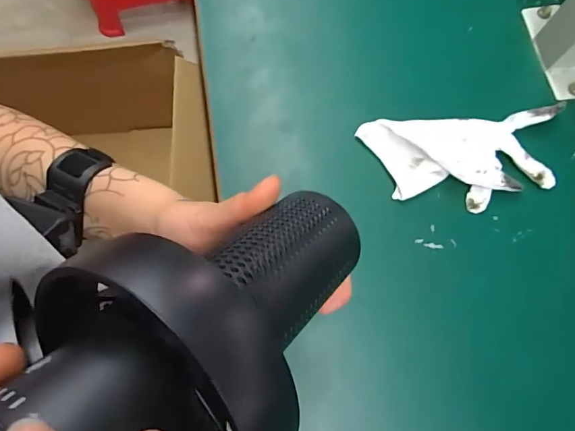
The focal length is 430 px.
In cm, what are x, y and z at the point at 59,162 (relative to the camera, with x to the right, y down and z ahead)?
(-16.6, -3.8, 31.1)

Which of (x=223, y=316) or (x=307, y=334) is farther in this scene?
(x=307, y=334)

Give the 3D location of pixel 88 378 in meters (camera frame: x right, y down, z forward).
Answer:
(-0.059, 0.048, 0.128)

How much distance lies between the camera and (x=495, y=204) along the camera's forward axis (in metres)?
0.359

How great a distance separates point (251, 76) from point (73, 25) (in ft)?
3.766

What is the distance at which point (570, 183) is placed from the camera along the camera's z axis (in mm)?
367

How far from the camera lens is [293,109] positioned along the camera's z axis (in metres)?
0.393

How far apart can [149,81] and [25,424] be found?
93.9cm

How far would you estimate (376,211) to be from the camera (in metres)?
0.430

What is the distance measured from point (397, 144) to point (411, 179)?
0.104ft

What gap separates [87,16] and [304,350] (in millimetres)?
1219

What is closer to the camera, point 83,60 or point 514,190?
point 514,190

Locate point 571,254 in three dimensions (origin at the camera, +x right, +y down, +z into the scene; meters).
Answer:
(0.254, 0.035, 0.391)

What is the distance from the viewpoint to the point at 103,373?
0.129 meters

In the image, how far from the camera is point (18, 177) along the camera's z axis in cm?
31.7

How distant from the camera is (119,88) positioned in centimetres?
93.3

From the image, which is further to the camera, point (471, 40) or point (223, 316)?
point (471, 40)

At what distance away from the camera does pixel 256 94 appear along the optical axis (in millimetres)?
391

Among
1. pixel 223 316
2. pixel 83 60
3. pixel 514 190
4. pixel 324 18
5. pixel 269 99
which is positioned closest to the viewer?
pixel 223 316

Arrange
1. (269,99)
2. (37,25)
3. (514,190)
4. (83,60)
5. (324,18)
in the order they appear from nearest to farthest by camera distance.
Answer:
(514,190)
(269,99)
(324,18)
(83,60)
(37,25)

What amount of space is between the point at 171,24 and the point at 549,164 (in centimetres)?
117.7

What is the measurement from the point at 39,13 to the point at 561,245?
4.902 feet

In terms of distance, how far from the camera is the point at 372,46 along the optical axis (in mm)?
423
